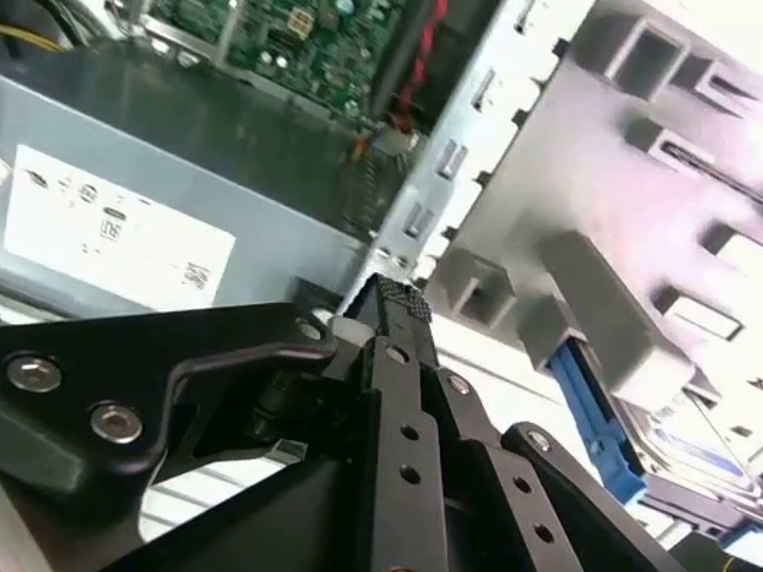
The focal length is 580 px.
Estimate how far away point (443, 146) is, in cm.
17.3
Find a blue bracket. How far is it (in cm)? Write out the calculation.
Position in the image: (604, 438)
Opposite edges: (580, 432), (613, 417)
Size in the image = √((613 - 580)² + (432 - 417)²) = 36 px
True size ≈ 1.9 cm
Depth = focal length · true size / size in the image = 580 · 1.9 / 36 = 30.6 cm
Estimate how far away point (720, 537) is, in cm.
28.7
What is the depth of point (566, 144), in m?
0.329
